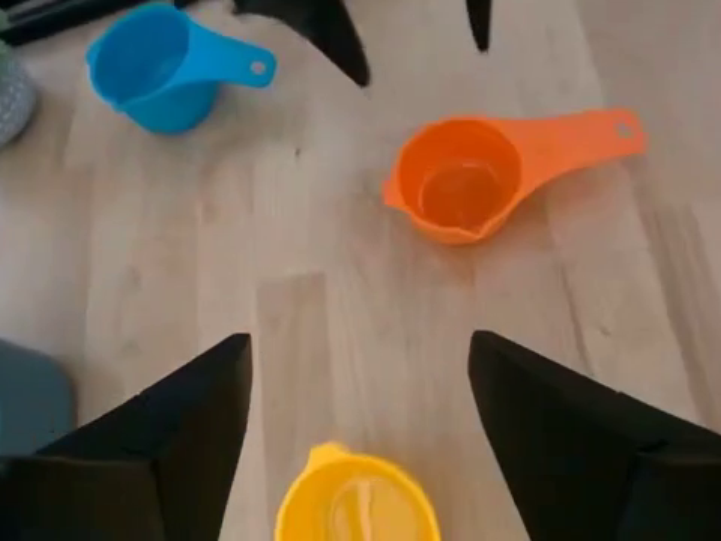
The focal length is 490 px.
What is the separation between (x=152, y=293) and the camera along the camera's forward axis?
0.34 meters

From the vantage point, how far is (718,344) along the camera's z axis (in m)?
0.26

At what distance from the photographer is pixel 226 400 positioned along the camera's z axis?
0.08 meters

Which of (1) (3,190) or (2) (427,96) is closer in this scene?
(2) (427,96)

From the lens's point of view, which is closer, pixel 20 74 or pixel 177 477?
pixel 177 477

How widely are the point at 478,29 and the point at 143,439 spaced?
0.727 ft

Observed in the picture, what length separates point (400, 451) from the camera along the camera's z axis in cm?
27.5

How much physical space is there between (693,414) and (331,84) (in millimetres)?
300

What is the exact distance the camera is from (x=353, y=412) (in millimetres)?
287

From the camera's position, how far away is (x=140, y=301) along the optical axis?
13.44 inches

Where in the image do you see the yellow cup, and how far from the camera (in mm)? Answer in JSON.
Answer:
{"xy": [355, 496], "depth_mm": 266}

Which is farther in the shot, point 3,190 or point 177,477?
point 3,190

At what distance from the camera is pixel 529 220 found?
0.979ft

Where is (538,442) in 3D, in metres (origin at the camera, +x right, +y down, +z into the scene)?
(0.030, 0.029, 0.083)

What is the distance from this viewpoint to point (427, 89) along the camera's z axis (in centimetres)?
34.0

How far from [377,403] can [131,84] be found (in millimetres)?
301

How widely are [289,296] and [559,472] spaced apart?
0.25 m

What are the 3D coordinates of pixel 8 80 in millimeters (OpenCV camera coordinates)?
(-286, -155, 372)
